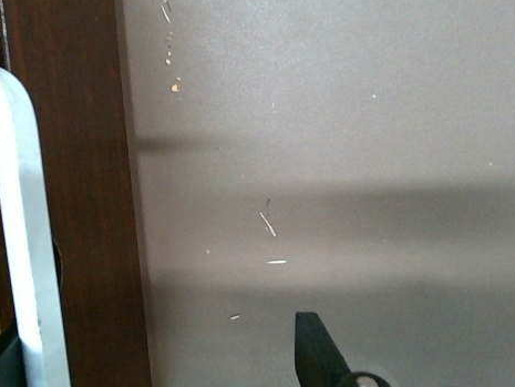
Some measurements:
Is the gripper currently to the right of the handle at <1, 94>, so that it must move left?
Yes

